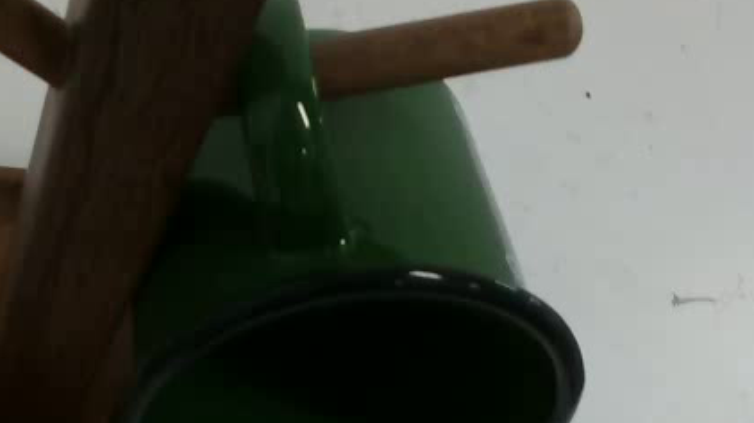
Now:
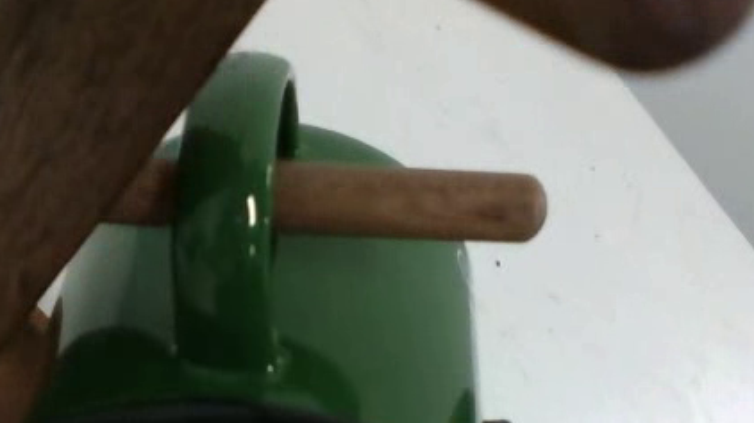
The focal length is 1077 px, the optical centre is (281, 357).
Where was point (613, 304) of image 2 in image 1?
[713, 111]
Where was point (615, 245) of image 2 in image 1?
[706, 53]
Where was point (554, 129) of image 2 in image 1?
out of view
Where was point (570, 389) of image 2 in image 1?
[681, 201]
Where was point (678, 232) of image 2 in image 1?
out of view
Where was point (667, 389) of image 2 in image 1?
out of view
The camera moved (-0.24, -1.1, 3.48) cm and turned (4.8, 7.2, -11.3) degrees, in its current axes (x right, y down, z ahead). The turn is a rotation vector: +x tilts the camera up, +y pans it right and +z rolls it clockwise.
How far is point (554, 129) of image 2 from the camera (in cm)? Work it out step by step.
Same point in image 1: out of view, so can't triangulate
Estimated depth: about 49.4 cm
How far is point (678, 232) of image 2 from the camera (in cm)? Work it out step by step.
Same point in image 1: out of view, so can't triangulate
Estimated depth: about 51.8 cm
